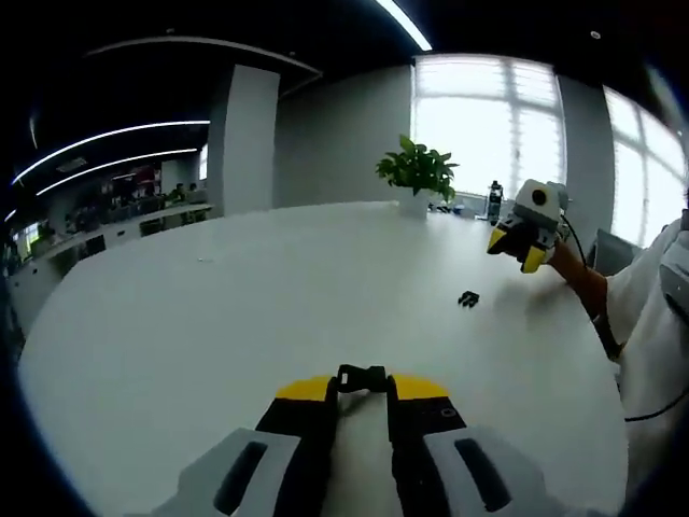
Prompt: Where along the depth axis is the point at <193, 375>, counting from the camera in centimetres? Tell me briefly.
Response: Close to 12.5 centimeters.

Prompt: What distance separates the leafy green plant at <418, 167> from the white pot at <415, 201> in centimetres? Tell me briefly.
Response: It comes to 16.1 centimeters.

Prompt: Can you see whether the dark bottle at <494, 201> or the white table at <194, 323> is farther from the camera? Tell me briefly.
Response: the dark bottle

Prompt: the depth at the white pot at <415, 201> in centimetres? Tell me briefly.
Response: Around 94.1 centimeters.

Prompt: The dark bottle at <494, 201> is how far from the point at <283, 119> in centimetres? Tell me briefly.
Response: Estimated: 373.4 centimeters.

